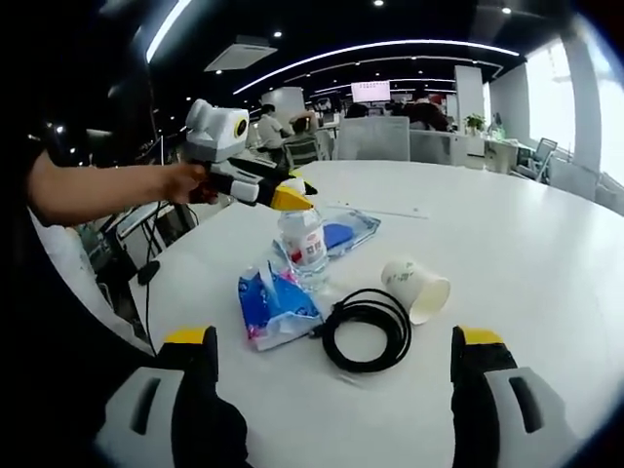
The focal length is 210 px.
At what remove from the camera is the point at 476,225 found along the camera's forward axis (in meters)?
0.42

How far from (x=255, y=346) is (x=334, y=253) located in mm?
229

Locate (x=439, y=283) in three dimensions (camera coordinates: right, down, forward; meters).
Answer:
(0.137, 0.056, 0.227)

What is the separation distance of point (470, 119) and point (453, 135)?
2110 mm

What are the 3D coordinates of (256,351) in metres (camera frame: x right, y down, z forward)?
(-0.103, 0.161, 0.250)

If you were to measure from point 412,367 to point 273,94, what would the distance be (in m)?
5.99

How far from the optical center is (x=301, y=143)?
2.76m

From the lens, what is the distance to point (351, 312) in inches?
10.88

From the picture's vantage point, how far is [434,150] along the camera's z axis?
129.0 cm

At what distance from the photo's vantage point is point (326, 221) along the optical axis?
1.735ft

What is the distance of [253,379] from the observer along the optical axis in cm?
21.1

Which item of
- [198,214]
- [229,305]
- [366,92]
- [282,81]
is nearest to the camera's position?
[229,305]

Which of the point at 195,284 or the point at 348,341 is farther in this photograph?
the point at 195,284

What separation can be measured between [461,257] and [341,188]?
508mm

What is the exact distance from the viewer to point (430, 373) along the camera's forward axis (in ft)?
0.61

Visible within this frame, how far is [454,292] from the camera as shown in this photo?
0.924 ft

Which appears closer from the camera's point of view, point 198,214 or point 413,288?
point 413,288

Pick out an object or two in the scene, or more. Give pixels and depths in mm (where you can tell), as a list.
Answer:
- coiled cable [367, 330]
- tipped paper cup [415, 289]: 231 mm
- blue packet [272, 303]: 270 mm
